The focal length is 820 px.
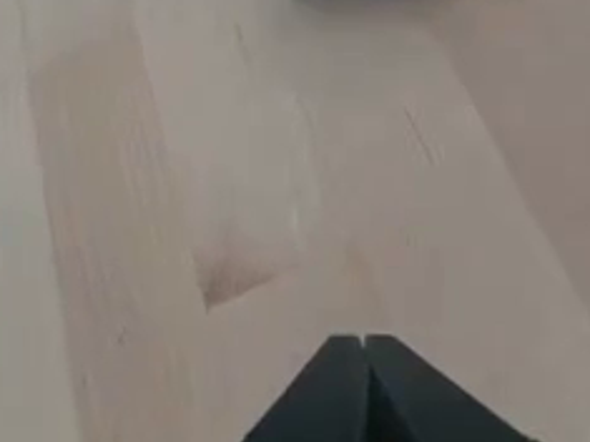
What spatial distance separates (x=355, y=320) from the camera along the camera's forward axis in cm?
21.9

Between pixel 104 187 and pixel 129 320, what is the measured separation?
53 millimetres

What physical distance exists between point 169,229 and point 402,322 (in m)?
0.083

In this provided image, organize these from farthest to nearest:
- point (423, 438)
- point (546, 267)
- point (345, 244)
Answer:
point (345, 244)
point (546, 267)
point (423, 438)

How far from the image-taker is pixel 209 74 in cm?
28.3

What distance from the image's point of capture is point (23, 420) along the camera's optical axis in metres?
0.239

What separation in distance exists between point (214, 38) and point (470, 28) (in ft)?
0.296

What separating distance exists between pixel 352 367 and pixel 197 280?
0.152 m

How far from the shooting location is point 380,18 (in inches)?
10.57

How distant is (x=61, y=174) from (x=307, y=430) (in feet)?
0.742

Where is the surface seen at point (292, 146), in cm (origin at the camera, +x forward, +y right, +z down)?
(25.5, -0.1, -2.3)

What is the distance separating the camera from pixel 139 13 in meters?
0.312

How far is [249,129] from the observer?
0.868 feet

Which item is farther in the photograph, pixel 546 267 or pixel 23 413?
pixel 23 413

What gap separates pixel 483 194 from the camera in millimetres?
224

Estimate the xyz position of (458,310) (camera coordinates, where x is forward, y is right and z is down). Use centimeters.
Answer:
(21.1, 4.2, 2.3)

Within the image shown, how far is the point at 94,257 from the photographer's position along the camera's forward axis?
0.261m

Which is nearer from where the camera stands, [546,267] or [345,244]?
[546,267]

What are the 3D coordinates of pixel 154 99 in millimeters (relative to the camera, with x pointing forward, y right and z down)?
(286, -49, -42)

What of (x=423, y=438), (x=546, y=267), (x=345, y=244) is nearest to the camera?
(x=423, y=438)

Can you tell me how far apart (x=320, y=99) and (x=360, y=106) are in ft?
0.047

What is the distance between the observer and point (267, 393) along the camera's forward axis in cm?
21.7

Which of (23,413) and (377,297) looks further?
(23,413)
